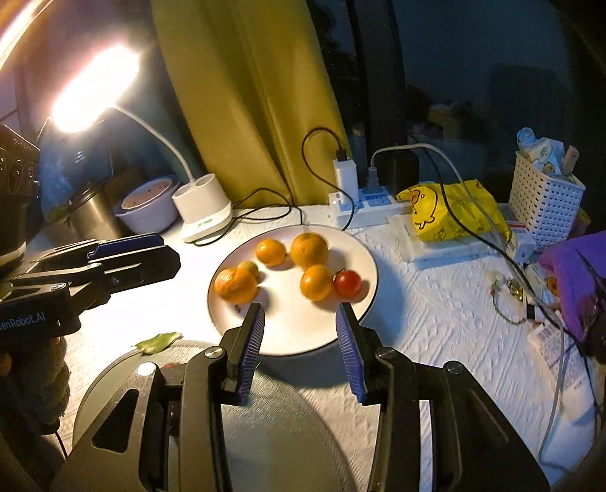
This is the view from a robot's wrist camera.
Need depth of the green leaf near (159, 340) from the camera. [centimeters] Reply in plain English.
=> In camera coordinates, the green leaf near (159, 340) has a depth of 22.1 centimeters.
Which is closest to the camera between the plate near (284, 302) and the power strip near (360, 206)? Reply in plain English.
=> Of the power strip near (360, 206) and the plate near (284, 302), the one nearer the lens is the plate.
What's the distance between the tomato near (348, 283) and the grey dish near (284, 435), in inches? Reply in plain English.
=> The Euclidean distance from the tomato near (348, 283) to the grey dish near (284, 435) measures 5.8 inches.
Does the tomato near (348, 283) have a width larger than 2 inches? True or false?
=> false
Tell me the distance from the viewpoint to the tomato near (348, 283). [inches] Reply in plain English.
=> From where the picture was taken, the tomato near (348, 283) is about 8.6 inches away.
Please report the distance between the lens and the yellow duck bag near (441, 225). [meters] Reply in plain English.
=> The yellow duck bag near (441, 225) is at a depth of 0.223 meters.
